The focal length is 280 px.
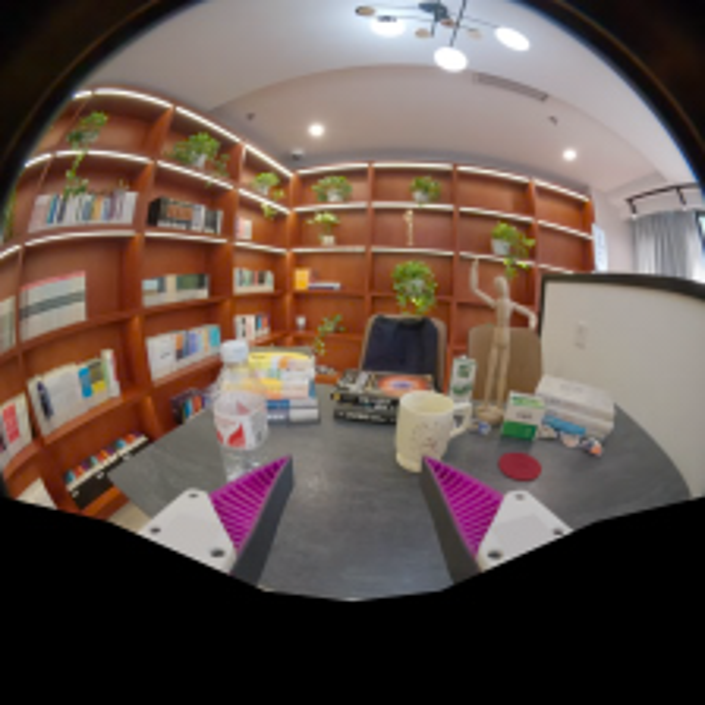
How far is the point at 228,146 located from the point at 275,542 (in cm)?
250.4

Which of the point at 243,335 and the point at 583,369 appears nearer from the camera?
the point at 583,369

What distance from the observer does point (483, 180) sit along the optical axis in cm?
208.7

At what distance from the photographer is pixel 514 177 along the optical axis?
185.9cm

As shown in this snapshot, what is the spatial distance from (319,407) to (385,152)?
2.575 meters

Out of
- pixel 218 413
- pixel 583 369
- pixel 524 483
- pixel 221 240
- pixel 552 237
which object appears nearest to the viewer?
pixel 218 413

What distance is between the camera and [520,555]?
0.054m

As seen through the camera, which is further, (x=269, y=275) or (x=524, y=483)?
(x=269, y=275)

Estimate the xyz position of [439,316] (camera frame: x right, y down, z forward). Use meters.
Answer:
(0.799, -0.331, 2.485)

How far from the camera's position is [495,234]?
2.009 meters

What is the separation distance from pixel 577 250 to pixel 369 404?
9.412ft

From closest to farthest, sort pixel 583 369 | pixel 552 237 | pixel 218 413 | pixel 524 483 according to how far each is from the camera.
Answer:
pixel 218 413 → pixel 524 483 → pixel 583 369 → pixel 552 237

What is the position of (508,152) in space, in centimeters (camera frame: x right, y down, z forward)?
(140.4, -180.7, 166.7)

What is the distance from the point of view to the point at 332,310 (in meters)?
2.793

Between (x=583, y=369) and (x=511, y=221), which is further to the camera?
(x=511, y=221)

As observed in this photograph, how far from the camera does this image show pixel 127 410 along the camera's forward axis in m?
1.218

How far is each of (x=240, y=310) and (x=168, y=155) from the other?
1.536m

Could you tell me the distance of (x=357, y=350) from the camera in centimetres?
276.5

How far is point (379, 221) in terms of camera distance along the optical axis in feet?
8.021

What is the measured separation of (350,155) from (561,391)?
8.881 ft

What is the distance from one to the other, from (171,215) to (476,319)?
262.7 centimetres

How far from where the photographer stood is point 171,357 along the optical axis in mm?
1482

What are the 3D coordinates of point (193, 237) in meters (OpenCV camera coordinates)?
(-1.024, -0.730, 1.432)
